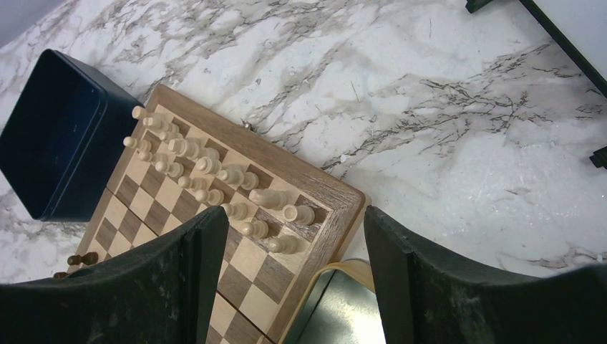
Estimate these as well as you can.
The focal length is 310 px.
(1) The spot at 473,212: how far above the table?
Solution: Around 0.0 cm.
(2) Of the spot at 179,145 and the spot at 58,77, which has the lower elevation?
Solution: The spot at 58,77.
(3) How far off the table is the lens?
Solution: Around 26.7 cm.
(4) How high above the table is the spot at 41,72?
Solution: Around 5.3 cm.
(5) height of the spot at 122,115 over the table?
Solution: Around 3.1 cm.
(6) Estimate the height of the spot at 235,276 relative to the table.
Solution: Around 2.6 cm.
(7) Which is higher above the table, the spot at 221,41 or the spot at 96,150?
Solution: The spot at 96,150.
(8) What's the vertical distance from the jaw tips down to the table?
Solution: Around 13.2 cm.
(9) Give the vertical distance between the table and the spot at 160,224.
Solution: Around 2.6 cm.
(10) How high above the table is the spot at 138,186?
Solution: Around 2.6 cm.
